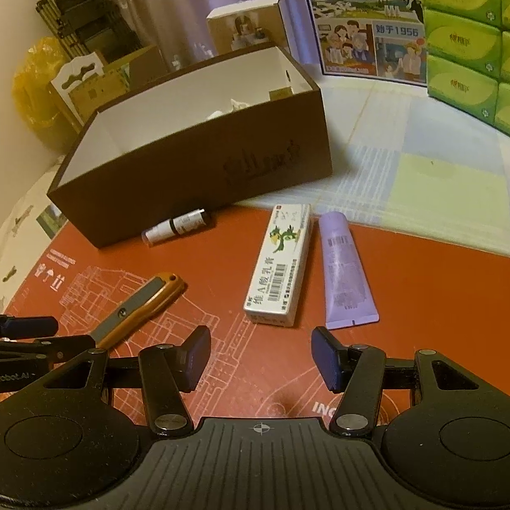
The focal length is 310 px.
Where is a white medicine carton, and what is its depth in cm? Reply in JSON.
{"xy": [274, 290], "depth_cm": 26.2}
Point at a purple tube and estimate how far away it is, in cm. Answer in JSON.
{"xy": [349, 304], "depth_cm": 25.5}
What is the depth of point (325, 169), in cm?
35.2
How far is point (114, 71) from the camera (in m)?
0.938
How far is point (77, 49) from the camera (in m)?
1.210
